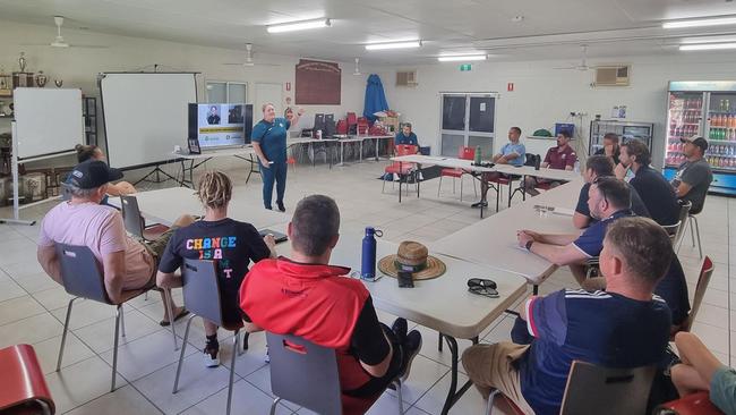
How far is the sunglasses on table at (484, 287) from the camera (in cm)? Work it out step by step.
Opposite edges: (467, 285), (497, 290)
True span ≈ 13.8 cm
Span in the image = √((497 - 467)² + (290 - 285)²) = 30 px
Focal length ≈ 470 px
Distance = focal length · true span / span in the image = 470 · 13.8 / 30 = 216.2 cm
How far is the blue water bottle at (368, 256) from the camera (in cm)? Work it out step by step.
Opposite edges: (370, 226), (368, 280)
True span ≈ 25.1 cm
Span in the image = √((370 - 368)² + (280 - 226)²) = 54 px
Distance = focal length · true span / span in the image = 470 · 25.1 / 54 = 218.5 cm
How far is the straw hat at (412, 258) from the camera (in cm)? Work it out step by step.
Opposite edges: (379, 259), (446, 269)
True span ≈ 33.2 cm
Span in the image = √((446 - 379)² + (269 - 259)²) = 68 px
Distance = focal length · true span / span in the image = 470 · 33.2 / 68 = 229.5 cm
